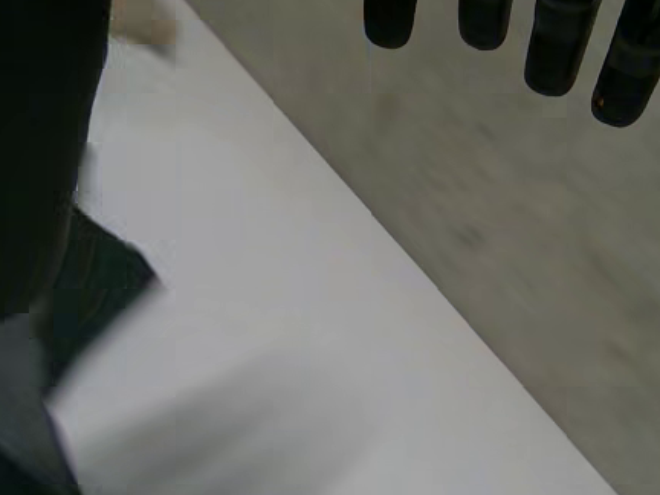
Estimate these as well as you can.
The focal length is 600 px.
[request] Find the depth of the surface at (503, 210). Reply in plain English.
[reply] Somewhere near 26.5 inches.
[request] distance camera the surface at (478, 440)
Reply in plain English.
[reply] 20.7 inches, roughly.
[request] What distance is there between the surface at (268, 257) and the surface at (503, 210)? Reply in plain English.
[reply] Around 11.8 inches, point to point.
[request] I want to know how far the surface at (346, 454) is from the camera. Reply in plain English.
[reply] Approximately 15.8 inches.
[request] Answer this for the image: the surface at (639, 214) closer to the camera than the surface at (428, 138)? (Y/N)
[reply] Y
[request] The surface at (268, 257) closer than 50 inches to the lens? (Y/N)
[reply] Y
